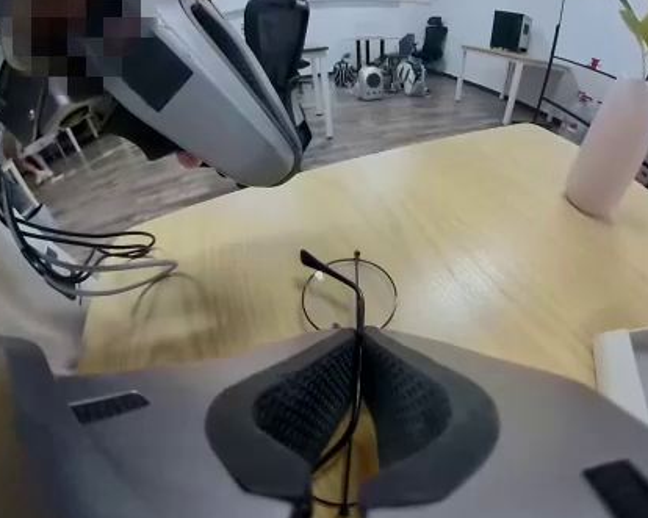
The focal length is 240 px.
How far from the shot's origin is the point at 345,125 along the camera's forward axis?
2120 millimetres

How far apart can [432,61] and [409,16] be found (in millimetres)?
994

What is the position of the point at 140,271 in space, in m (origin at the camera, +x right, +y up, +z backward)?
(-0.156, -0.016, -0.184)

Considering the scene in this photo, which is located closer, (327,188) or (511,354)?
(511,354)

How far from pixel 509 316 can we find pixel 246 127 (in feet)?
0.530

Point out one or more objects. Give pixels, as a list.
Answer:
- thin glasses [346, 298]

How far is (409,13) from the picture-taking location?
8.931 ft

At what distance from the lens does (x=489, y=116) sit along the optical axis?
6.624 ft

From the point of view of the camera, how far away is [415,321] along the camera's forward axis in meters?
0.127

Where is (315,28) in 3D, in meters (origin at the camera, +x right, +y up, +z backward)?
(-0.277, 3.630, -2.762)

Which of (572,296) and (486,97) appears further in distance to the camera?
(486,97)

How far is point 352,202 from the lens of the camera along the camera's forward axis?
0.201 meters

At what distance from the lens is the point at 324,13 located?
259.0 centimetres

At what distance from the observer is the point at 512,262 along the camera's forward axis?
0.136 metres

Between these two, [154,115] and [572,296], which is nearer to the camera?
[154,115]

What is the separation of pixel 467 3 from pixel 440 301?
4.805m

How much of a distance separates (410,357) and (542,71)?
3536 millimetres

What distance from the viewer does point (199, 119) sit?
0.068m
